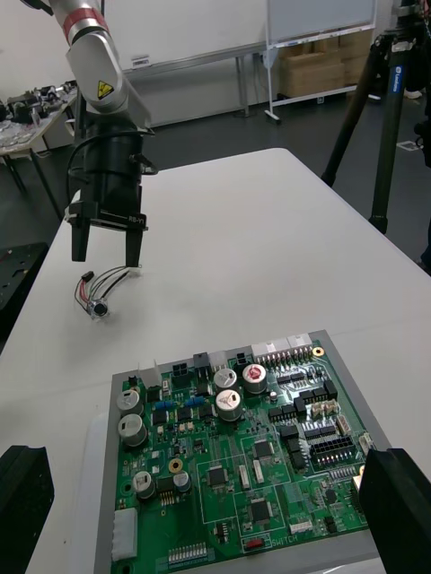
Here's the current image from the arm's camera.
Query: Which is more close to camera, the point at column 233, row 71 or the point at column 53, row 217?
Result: point at column 53, row 217
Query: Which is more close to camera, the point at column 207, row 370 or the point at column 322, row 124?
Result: point at column 207, row 370
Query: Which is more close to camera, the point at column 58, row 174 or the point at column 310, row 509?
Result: point at column 310, row 509
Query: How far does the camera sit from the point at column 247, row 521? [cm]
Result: 21
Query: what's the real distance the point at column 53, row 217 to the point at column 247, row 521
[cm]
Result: 296
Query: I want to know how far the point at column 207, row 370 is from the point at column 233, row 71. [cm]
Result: 494
